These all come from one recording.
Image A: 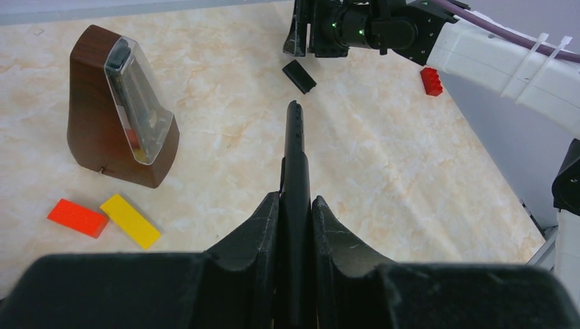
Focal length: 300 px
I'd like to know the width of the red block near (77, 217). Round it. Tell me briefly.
1 inch, roughly.
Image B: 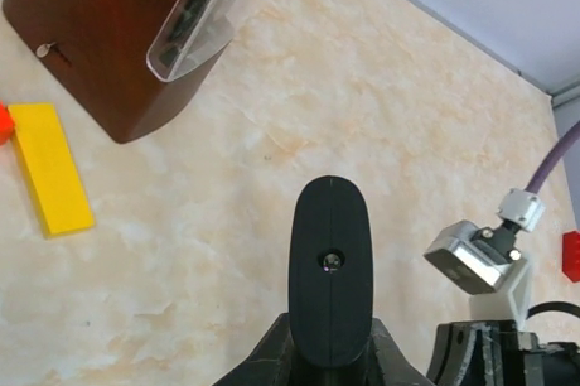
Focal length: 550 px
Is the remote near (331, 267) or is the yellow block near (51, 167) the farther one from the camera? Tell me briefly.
It would be the yellow block.
